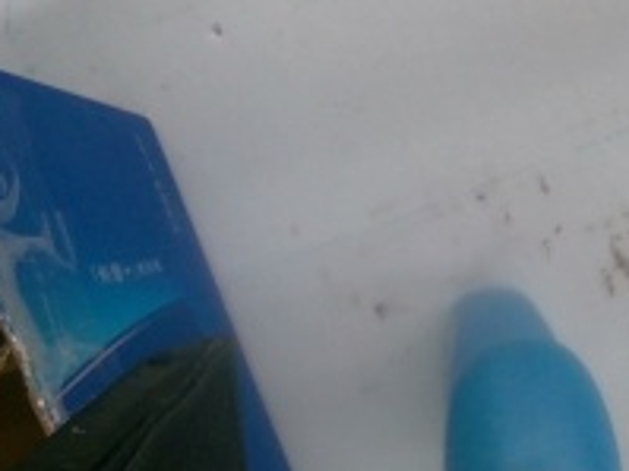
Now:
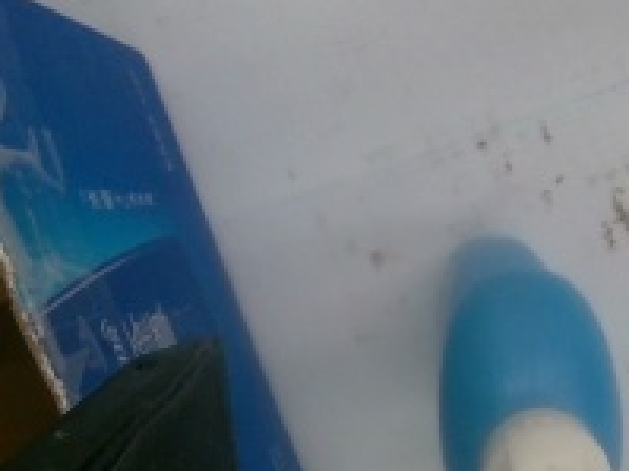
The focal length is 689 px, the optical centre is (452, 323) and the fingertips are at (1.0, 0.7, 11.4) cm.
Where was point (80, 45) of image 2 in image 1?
[88, 122]
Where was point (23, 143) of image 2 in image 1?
[36, 229]
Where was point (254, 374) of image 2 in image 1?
[263, 428]
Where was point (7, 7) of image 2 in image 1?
[20, 95]
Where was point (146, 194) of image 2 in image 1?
[154, 261]
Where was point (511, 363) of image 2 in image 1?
[513, 435]
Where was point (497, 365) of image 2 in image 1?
[499, 436]
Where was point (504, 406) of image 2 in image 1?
out of view
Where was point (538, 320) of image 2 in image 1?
[539, 390]
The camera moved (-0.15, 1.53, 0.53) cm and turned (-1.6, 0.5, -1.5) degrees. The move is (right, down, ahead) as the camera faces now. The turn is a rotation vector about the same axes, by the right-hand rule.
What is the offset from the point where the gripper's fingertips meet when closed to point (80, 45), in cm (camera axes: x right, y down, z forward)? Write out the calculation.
Match in image 1: (88, 122)
Lens distortion: small
Without the rotation = (88, 122) rotated by (1.6, -0.5, 1.5) degrees = (83, 90)
Disparity in y = 90 − 45 = 45 px
Pixels from centre = 90 − 323 = -233 px
Depth = (focal length × move down − pixels from centre × move ahead) / disparity = (689 × 1.53 − (-233) × 0.53) / 45 = (1054.17 − (-123.49)) / 45 = 1177.66 / 45 = 26.2 cm
Right of the camera ≈ -14.3 cm
Down from the camera ≈ -10.7 cm
Offset = (right, down, depth) − fingertips = (-14.3, -10.7, 26.2) − (1.0, 0.7, 11.4) = (-15.3, -11.4, 14.8) cm
Would the fingertips close on that exact spot? no
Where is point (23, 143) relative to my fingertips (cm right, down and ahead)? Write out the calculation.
Match in image 1: (36, 229)
Lens distortion: small
Without the rotation = (36, 229) rotated by (1.6, -0.5, 1.5) degrees = (29, 198)
Disparity in y = 198 − 143 = 55 px
Pixels from centre = 198 − 323 = -125 px
Depth = (focal length × move down − pixels from centre × move ahead) / disparity = (689 × 1.53 − (-125) × 0.53) / 55 = (1054.17 − (-66.25)) / 55 = 1120.42 / 55 = 20.4 cm
Right of the camera ≈ -12.9 cm
Down from the camera ≈ -5.4 cm
Offset = (right, down, depth) − fingertips = (-12.9, -5.4, 20.4) − (1.0, 0.7, 11.4) = (-13.9, -6.1, 9.0) cm
Would the fingertips close on that exact spot? no
